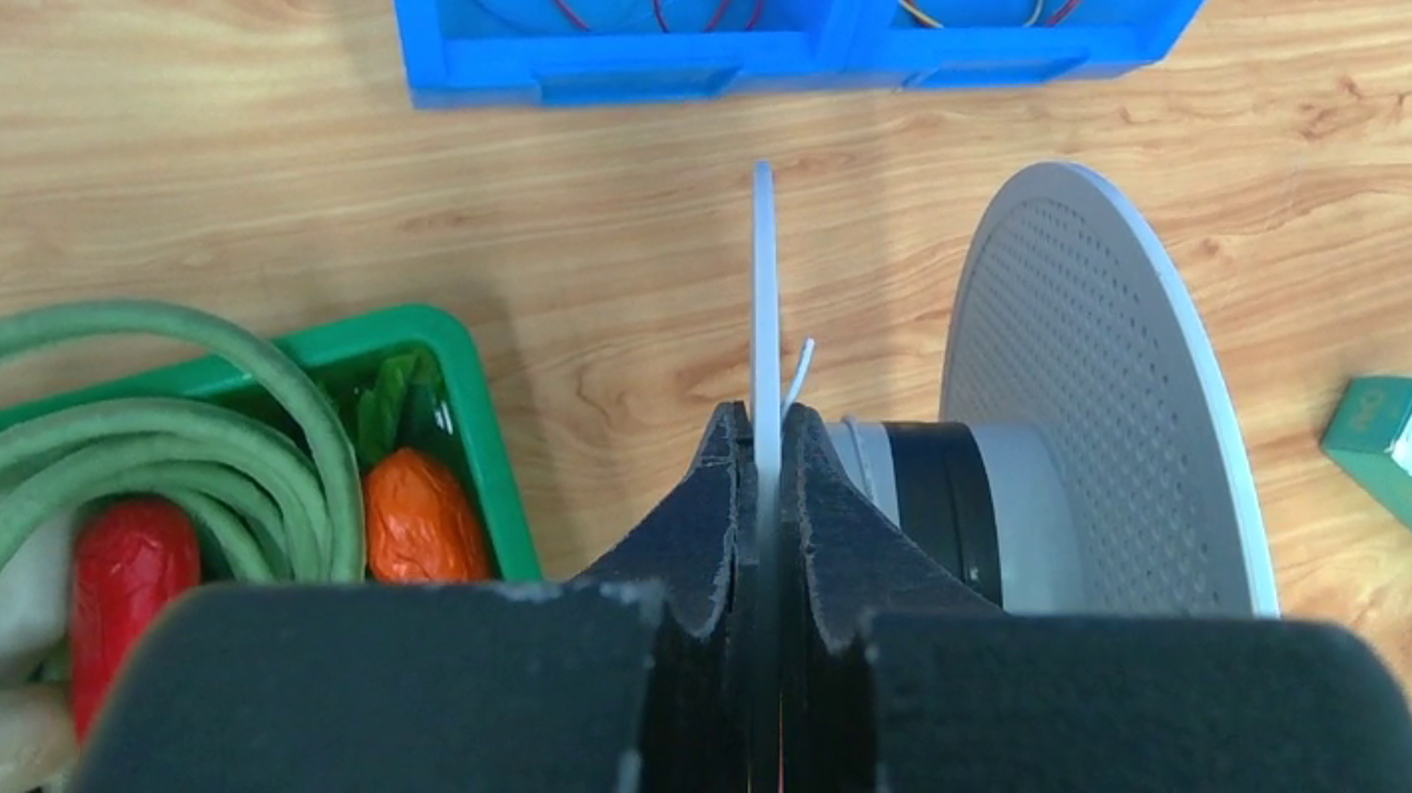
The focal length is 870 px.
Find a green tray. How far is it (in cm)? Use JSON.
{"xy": [338, 349], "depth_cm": 25.9}
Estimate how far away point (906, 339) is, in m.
0.389
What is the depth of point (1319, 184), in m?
0.475
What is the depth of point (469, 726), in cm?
3.1
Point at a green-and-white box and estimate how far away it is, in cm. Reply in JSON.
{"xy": [1407, 445], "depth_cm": 43.4}
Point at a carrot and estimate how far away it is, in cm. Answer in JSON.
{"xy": [425, 548], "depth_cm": 27.3}
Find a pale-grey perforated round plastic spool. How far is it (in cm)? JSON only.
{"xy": [1083, 389], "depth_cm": 15.7}
